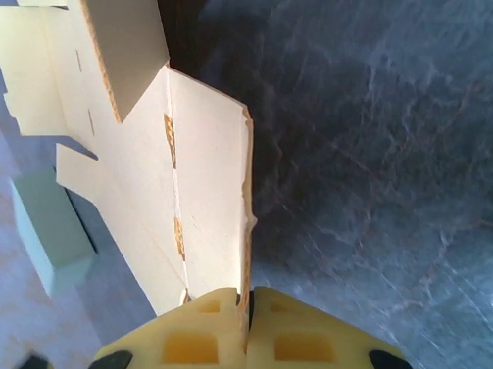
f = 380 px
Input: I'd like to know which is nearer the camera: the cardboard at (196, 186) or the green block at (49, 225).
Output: cardboard
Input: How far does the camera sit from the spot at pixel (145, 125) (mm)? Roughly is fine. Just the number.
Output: 173
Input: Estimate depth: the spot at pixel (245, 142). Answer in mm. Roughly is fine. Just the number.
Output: 106
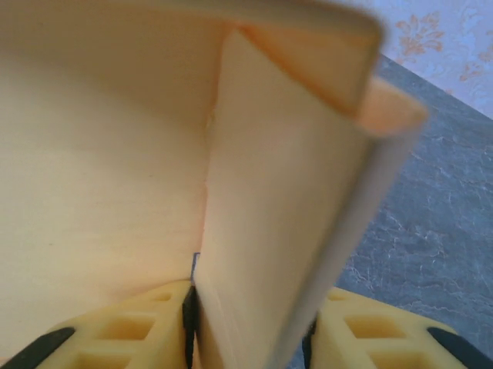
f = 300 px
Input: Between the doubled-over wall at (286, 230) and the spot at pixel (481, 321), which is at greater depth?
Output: spot at pixel (481, 321)
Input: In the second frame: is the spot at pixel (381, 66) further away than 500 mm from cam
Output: no
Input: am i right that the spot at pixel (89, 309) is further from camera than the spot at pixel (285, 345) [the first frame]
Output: yes
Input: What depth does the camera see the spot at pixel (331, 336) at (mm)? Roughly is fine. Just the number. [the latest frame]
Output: 62
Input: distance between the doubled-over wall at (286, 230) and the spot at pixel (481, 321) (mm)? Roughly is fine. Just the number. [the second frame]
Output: 259
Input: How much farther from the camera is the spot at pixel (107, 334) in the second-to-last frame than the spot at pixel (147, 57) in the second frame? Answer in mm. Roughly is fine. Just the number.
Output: 442
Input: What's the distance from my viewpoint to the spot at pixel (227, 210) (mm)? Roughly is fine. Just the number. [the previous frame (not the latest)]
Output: 125
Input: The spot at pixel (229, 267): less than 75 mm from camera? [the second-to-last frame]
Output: no
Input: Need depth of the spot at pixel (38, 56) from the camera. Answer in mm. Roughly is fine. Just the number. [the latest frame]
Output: 61
